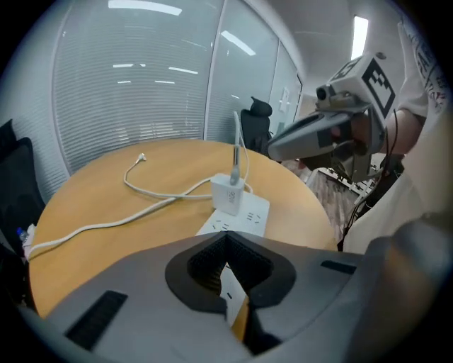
Is the breadth of the charger at pixel (x=227, y=196) smaller than 6.6 cm? True or false? true
Please report the distance between the lens and the charger at pixel (x=227, y=196). (in cm) No need to be exact. about 15 cm
